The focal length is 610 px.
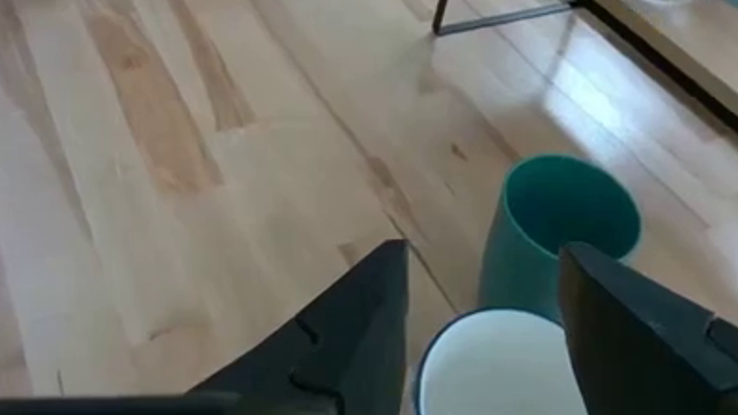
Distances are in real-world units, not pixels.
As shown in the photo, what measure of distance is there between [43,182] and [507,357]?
1.048ft

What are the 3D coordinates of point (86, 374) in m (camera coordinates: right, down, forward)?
(-0.144, 0.085, 0.339)

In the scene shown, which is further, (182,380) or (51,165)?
(51,165)

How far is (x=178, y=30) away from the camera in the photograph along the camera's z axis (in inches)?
21.01

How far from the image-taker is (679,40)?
36.1cm

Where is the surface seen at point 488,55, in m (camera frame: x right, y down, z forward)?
(0.116, -0.148, 0.572)

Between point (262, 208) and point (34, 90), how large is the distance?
0.647 ft

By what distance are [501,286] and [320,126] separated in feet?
0.675

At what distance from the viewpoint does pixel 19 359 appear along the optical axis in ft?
1.117

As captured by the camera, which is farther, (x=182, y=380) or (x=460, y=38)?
(x=460, y=38)

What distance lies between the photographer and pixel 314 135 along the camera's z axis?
0.474m

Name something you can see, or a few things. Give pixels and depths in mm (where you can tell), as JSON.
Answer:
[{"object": "green cup", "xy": [557, 232]}, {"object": "flowered mug", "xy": [505, 408], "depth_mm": 249}]

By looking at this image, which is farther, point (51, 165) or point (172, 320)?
point (51, 165)

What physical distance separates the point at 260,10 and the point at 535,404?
447 millimetres

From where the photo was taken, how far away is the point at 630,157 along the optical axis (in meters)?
0.505

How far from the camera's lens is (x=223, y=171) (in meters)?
0.440

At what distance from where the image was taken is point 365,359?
6.8 centimetres

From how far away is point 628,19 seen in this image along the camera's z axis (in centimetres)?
38.3
